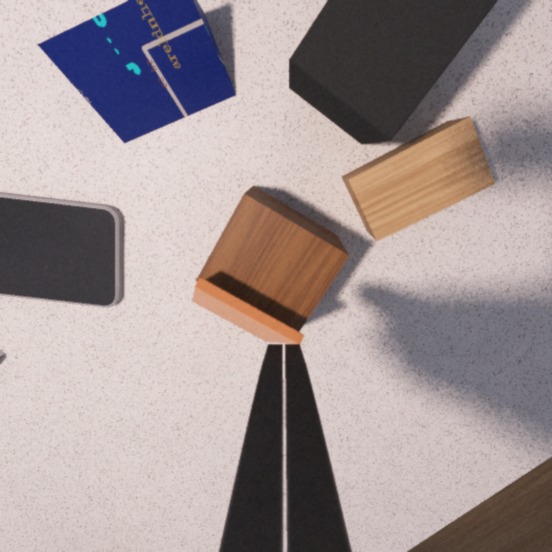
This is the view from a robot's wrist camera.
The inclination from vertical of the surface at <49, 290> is 90°.
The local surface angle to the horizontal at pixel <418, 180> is 0°.
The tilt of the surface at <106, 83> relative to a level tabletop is 48°.
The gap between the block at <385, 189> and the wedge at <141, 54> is 81 mm.
